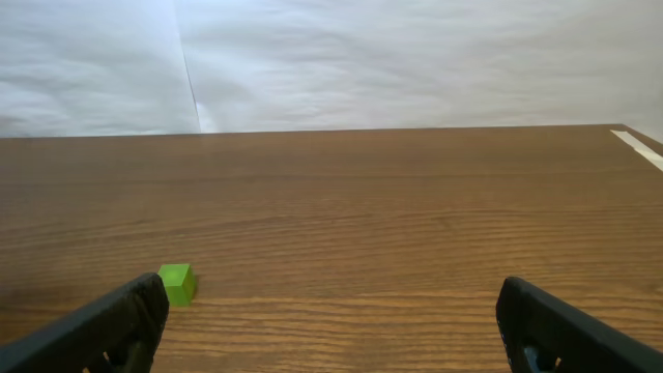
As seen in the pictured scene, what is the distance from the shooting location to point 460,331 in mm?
278

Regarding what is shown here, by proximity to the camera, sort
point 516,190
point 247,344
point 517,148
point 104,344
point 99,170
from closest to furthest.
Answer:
point 104,344 → point 247,344 → point 516,190 → point 99,170 → point 517,148

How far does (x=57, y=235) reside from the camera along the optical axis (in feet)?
1.290

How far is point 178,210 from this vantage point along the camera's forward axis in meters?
0.431

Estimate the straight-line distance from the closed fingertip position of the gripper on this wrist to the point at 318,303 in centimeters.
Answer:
21.7

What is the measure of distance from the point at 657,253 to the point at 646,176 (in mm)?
193

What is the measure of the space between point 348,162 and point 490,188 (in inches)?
8.16

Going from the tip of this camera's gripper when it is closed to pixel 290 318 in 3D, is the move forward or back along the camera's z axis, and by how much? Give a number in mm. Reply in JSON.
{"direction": "forward", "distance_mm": 191}

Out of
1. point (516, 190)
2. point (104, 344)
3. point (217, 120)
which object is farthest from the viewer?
point (217, 120)

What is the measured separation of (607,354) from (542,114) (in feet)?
2.257

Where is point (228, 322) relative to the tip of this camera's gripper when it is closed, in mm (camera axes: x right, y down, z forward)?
(-87, 83, 188)

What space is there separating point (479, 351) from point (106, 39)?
2.197 feet

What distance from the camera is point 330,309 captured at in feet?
0.980

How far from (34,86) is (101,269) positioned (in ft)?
1.484

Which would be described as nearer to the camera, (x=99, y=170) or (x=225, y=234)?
(x=225, y=234)

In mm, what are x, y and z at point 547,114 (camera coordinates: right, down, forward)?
(408, -142, 631)

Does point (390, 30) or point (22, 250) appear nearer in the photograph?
point (22, 250)

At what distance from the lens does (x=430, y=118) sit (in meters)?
0.634

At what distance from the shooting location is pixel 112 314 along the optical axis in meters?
0.077

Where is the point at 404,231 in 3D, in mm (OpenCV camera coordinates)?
(85, 47, 388)

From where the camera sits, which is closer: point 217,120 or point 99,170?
point 99,170

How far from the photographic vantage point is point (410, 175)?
496 millimetres

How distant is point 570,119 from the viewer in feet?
2.091

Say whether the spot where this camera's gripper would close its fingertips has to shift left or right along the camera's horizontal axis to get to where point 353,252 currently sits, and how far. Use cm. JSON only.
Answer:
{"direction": "right", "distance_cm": 2.5}

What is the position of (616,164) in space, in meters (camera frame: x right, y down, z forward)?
(0.437, -0.039, 0.512)

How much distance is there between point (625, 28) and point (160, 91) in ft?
2.593

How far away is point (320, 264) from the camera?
345mm
